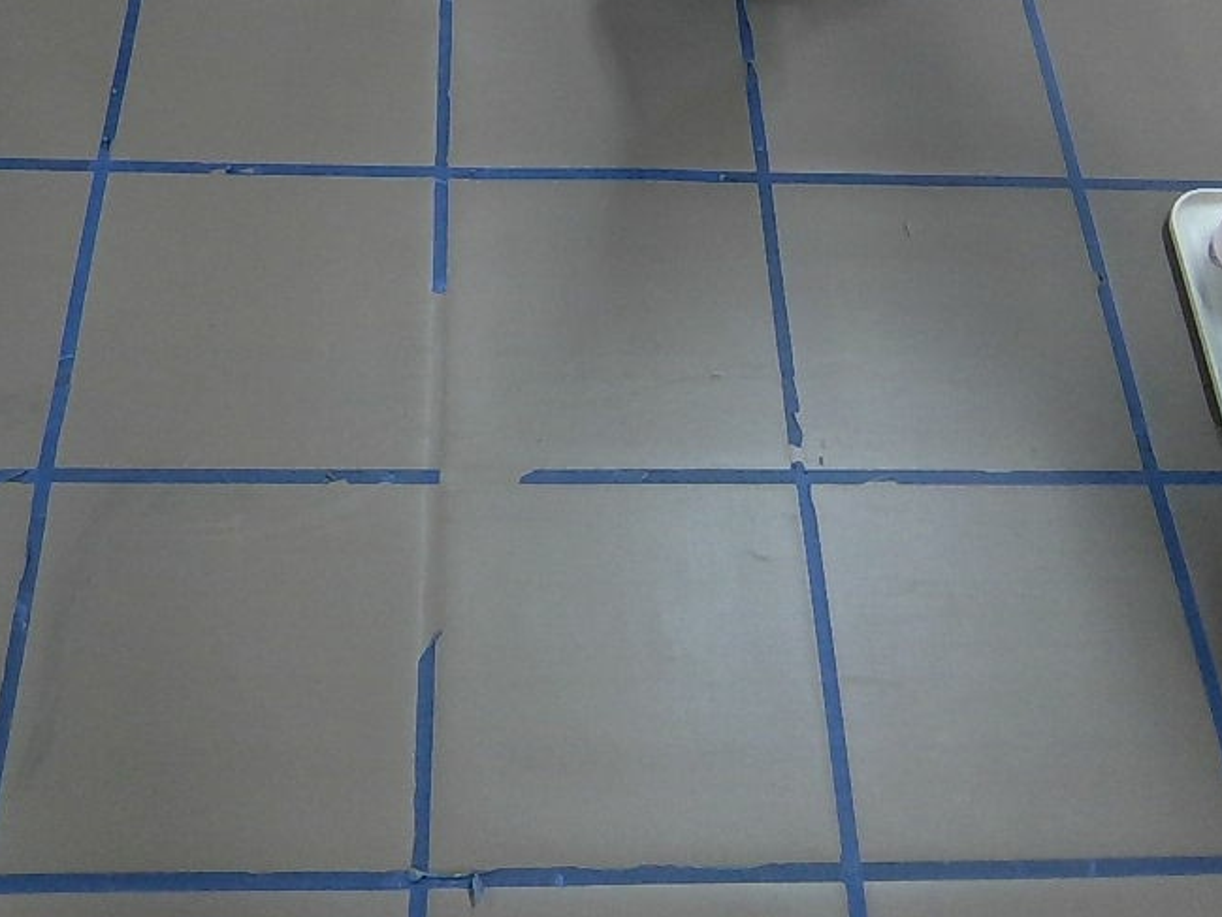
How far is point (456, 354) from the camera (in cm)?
89.8
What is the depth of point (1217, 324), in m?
0.936
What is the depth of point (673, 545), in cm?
83.6
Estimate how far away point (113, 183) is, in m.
0.951
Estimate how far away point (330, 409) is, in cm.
87.1
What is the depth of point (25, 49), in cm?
100.3
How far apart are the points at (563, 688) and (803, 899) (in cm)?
17.7
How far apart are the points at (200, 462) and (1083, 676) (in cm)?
57.0
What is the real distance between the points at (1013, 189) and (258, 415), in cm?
57.7
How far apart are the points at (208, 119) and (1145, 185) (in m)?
0.709
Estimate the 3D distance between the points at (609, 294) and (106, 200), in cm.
36.8
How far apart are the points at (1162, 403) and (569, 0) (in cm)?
53.1
